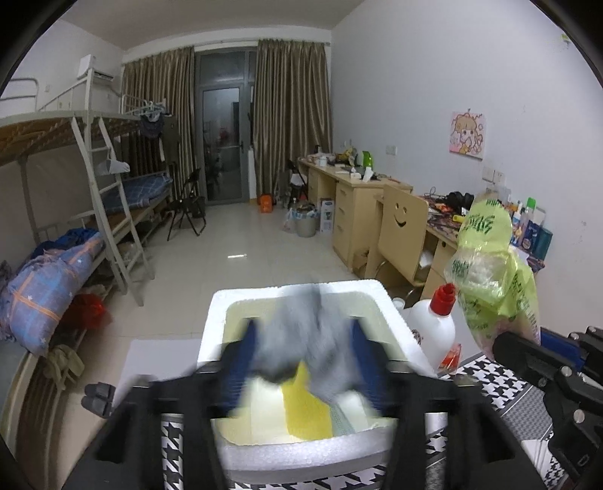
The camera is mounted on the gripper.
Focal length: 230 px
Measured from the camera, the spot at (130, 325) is 1.24 metres away.
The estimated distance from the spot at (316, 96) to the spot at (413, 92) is 2.00 metres.
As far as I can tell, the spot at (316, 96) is 2.88 metres from the camera.
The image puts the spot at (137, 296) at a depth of 1.40 metres.
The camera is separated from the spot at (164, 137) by 2.29 metres.
